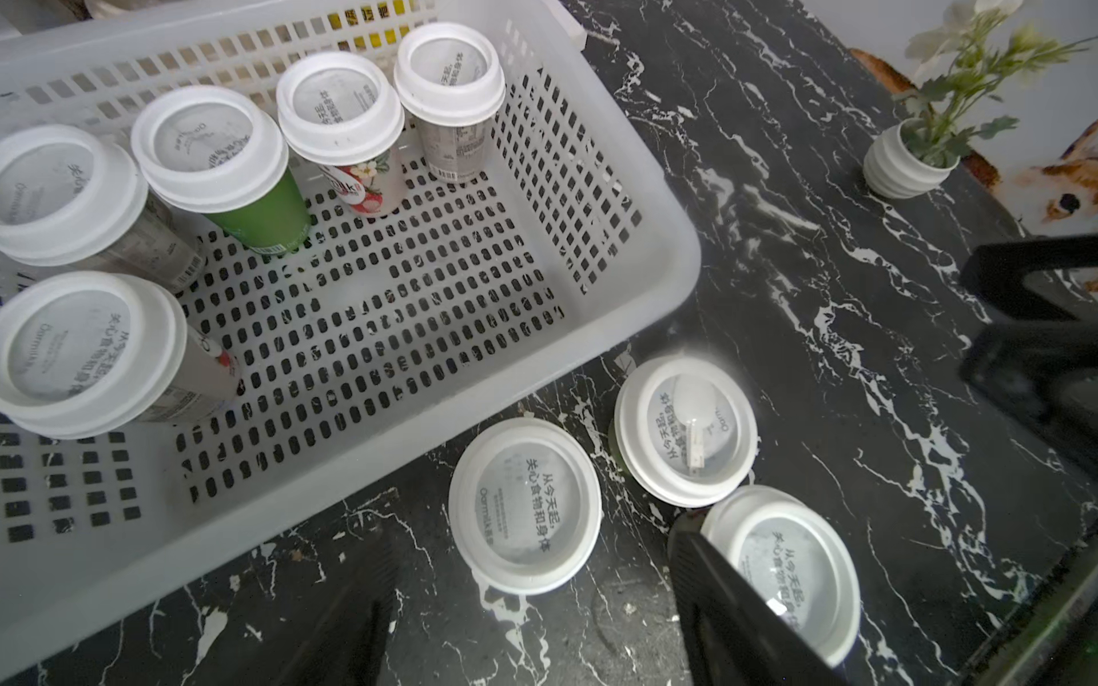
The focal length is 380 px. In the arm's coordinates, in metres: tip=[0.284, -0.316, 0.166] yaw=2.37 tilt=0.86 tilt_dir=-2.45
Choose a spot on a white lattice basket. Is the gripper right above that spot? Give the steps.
White lattice basket: pixel (429, 310)
Going straight down, the gripper lands at: (513, 527)
Error right in the image ≈ -0.058 m
Error up in the image ≈ 0.128 m
Image right, in the arm's axes = (cos(yaw), sin(yaw)) = (cos(2.37), sin(2.37)) = (-0.717, 0.697)
Image up, in the arm's axes = (-sin(yaw), cos(yaw)) = (-0.697, -0.717)
Move = error right × image right + error up × image up = -0.058 × (-0.717, 0.697) + 0.128 × (-0.697, -0.717) = (-0.048, -0.132) m
Goal = tip + move = (0.284, -0.316) + (-0.048, -0.132) = (0.236, -0.448) m
Length of the move = √((-0.048)² + (-0.132)²) = 0.140 m
Lined up (within 0.02 m)? 0.140 ≥ 0.02, so no
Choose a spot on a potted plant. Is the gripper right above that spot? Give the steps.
Potted plant: pixel (912, 155)
Going straight down, the gripper lands at: (513, 527)
Error right in the image ≈ 0.336 m
Error up in the image ≈ 0.263 m
Image right, in the arm's axes = (cos(yaw), sin(yaw)) = (cos(2.37), sin(2.37)) = (-0.717, 0.697)
Image up, in the arm's axes = (-sin(yaw), cos(yaw)) = (-0.697, -0.717)
Move = error right × image right + error up × image up = 0.336 × (-0.717, 0.697) + 0.263 × (-0.697, -0.717) = (-0.424, 0.046) m
Goal = tip + move = (0.284, -0.316) + (-0.424, 0.046) = (-0.140, -0.270) m
Length of the move = √((-0.424)² + 0.046²) = 0.426 m
Lined up (within 0.02 m)? 0.426 ≥ 0.02, so no
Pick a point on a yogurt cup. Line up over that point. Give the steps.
Yogurt cup: pixel (104, 358)
Going straight down, the gripper lands at: (513, 527)
Error right in the image ≈ -0.182 m
Error up in the image ≈ 0.066 m
Image right, in the arm's axes = (cos(yaw), sin(yaw)) = (cos(2.37), sin(2.37)) = (-0.717, 0.697)
Image up, in the arm's axes = (-sin(yaw), cos(yaw)) = (-0.697, -0.717)
Move = error right × image right + error up × image up = -0.182 × (-0.717, 0.697) + 0.066 × (-0.697, -0.717) = (0.084, -0.174) m
Goal = tip + move = (0.284, -0.316) + (0.084, -0.174) = (0.368, -0.490) m
Length of the move = √(0.084² + (-0.174)²) = 0.193 m
Already lined up (within 0.02 m)? 0.193 ≥ 0.02, so no
